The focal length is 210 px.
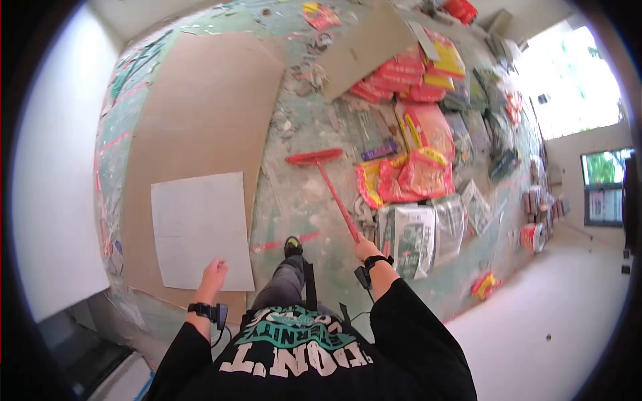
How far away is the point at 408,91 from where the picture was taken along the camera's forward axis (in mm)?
1266

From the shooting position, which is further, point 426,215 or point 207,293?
point 426,215

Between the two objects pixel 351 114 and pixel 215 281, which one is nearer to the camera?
pixel 215 281

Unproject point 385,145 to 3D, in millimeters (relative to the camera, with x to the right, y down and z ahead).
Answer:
(434, -422, 1405)

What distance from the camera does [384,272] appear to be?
0.453 m

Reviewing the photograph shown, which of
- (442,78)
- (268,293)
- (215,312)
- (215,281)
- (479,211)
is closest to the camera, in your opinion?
(215,312)

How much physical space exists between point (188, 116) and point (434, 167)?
1.905 meters

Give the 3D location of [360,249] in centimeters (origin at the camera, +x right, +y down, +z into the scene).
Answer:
(10.8, 14.3, 62.1)

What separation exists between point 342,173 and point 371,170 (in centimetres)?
20.9

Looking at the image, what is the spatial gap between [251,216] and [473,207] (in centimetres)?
174.9

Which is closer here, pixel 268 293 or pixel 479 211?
pixel 268 293

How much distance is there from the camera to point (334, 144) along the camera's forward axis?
4.533 ft

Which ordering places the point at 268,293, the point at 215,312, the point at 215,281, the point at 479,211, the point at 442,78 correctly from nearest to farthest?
the point at 215,312, the point at 215,281, the point at 268,293, the point at 442,78, the point at 479,211

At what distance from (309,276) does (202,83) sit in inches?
64.83

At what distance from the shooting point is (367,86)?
1203 millimetres

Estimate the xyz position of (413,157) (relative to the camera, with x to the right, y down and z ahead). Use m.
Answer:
(0.594, -0.312, 1.278)

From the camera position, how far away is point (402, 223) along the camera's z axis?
1.113 m

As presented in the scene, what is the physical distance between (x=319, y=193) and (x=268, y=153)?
0.443 meters

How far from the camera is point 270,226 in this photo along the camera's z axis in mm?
1315

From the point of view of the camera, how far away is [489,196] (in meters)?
1.679

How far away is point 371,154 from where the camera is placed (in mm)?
1369

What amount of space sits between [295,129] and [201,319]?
1.277 meters

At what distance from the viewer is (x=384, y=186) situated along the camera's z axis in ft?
4.476
